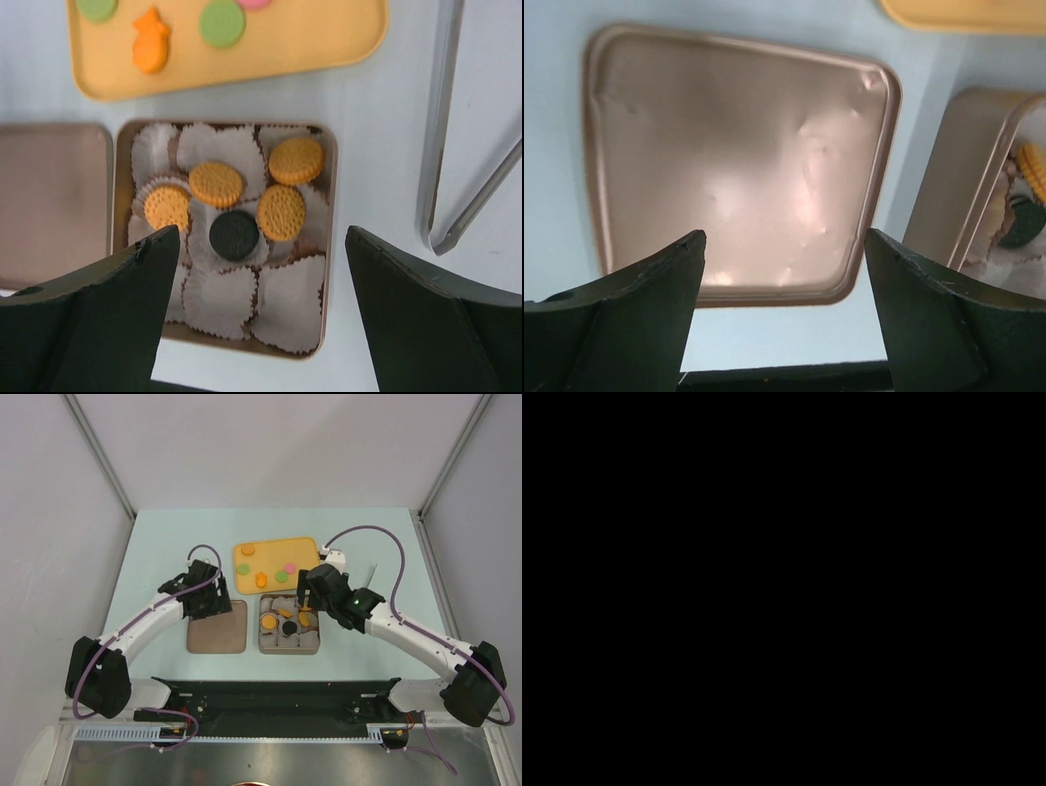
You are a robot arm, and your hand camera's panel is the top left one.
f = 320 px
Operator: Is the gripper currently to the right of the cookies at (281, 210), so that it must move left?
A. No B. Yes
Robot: A
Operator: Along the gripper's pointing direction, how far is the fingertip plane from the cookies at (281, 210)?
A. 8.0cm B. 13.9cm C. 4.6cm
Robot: A
